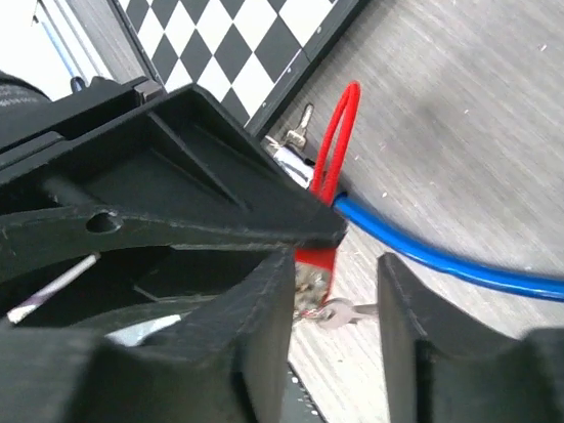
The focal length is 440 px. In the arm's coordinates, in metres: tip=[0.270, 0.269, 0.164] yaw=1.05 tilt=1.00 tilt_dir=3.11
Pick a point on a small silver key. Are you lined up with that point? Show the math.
Small silver key: pixel (340, 311)
Where the gripper would land if it went straight down: (482, 228)
Error right in the picture ≈ -0.014 m
Error up in the picture ≈ -0.025 m
Picture right, in the arm's axes = (cos(yaw), sin(yaw)) = (cos(1.05), sin(1.05)) = (0.498, 0.867)
Picture up, in the arm's axes = (-sin(yaw), cos(yaw)) = (-0.867, 0.498)
Move = error right × picture right + error up × picture up = -0.014 × (0.498, 0.867) + (-0.025) × (-0.867, 0.498) = (0.015, -0.025) m
New position = tip + move = (0.270, 0.269) + (0.015, -0.025) = (0.285, 0.244) m
Distance to move = √(0.015² + (-0.025)²) = 0.029 m
Lined up (within 0.02 m)? 0.029 ≥ 0.02, so no
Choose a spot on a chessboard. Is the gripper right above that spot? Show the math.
Chessboard: pixel (237, 35)
Where the gripper would land if it went straight down: (482, 228)
Error right in the picture ≈ -0.188 m
Error up in the picture ≈ 0.146 m
Picture right, in the arm's axes = (cos(yaw), sin(yaw)) = (cos(1.05), sin(1.05)) = (0.498, 0.867)
Picture up, in the arm's axes = (-sin(yaw), cos(yaw)) = (-0.867, 0.498)
Move = error right × picture right + error up × picture up = -0.188 × (0.498, 0.867) + 0.146 × (-0.867, 0.498) = (-0.220, -0.090) m
New position = tip + move = (0.270, 0.269) + (-0.220, -0.090) = (0.050, 0.179) m
Distance to move = √((-0.220)² + (-0.090)²) = 0.238 m
Lined up (within 0.02 m)? 0.238 ≥ 0.02, so no
